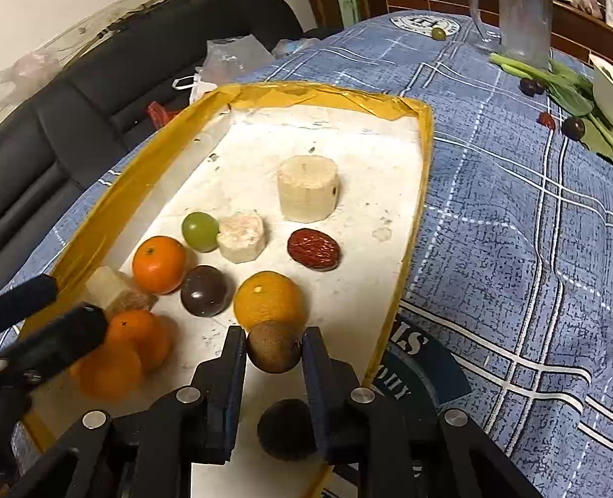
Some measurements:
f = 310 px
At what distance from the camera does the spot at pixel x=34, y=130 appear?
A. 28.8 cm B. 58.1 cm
B
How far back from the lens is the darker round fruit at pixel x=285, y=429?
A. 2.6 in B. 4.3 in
B
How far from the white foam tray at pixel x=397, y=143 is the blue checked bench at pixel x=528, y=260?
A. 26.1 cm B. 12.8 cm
B
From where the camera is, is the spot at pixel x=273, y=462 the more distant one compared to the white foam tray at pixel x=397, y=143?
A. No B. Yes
A
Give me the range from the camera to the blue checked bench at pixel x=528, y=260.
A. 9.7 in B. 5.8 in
B
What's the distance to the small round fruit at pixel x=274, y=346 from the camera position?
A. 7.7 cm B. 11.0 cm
B
